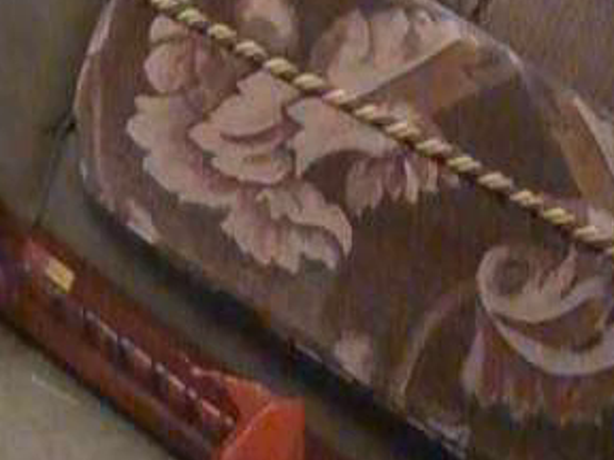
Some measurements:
spatial distance point (124, 28) to point (265, 107) (m)	0.12
point (265, 107) distance from lens (m)	0.54
3D distance between point (331, 360) and point (259, 133) (m)	0.15
estimated 3D distance, point (600, 226) to point (24, 28) (m)	0.49
distance from camera to point (600, 226) (m)	0.55
point (24, 28) z-depth (m)	0.61
